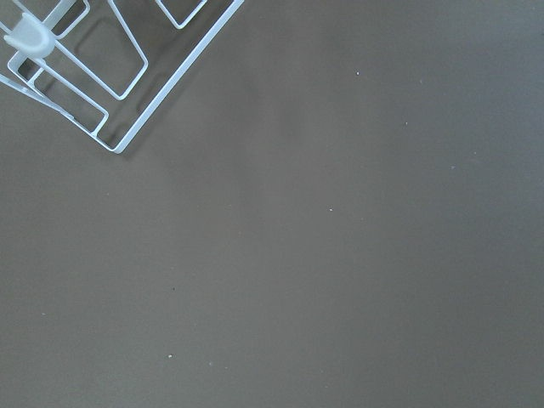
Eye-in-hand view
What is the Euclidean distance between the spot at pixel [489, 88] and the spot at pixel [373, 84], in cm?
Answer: approximately 11.0 centimeters
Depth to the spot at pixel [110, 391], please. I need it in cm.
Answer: approximately 36.7 centimeters
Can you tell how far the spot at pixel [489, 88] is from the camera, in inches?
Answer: approximately 14.7 inches
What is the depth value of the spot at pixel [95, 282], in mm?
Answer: approximately 371 millimeters
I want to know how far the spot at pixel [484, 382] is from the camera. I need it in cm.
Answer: approximately 36.6 centimeters
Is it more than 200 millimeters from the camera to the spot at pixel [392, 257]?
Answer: yes
